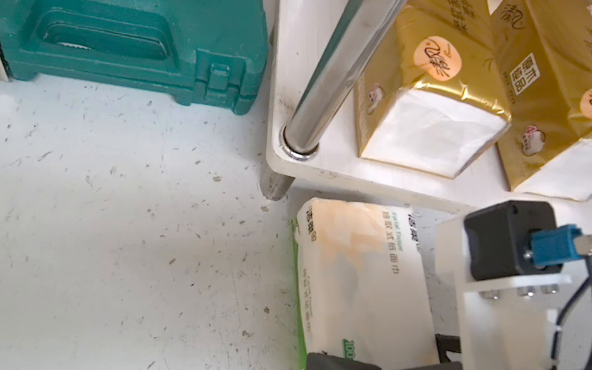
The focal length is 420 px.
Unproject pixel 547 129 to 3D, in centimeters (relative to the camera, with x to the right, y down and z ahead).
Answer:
(18.9, -3.6, 33.3)

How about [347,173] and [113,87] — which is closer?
[347,173]

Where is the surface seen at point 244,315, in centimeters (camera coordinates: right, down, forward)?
(-3.8, 9.2, 29.9)

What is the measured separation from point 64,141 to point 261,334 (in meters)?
0.200

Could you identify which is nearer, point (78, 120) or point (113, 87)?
point (78, 120)

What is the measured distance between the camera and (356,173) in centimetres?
31.4

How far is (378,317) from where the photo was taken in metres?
0.281

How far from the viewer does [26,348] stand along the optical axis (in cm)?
24.1

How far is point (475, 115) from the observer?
28.4 cm

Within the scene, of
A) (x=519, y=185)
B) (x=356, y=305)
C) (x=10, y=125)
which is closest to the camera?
(x=356, y=305)

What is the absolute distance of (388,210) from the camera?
32.9 centimetres

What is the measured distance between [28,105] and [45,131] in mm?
24

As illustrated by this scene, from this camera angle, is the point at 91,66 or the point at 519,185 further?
the point at 519,185

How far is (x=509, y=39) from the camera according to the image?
384mm

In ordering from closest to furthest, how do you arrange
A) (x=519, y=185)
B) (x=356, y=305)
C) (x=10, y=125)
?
(x=356, y=305) → (x=10, y=125) → (x=519, y=185)

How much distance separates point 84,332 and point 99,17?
0.216m

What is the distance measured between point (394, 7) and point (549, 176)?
213 millimetres

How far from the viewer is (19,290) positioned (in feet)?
0.838

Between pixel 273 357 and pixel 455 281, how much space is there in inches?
5.73

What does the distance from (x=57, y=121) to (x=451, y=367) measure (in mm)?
313

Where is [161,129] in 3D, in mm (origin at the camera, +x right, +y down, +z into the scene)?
(-111, -40, 349)

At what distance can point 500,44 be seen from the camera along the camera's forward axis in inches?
15.48

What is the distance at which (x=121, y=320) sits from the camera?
0.880 feet
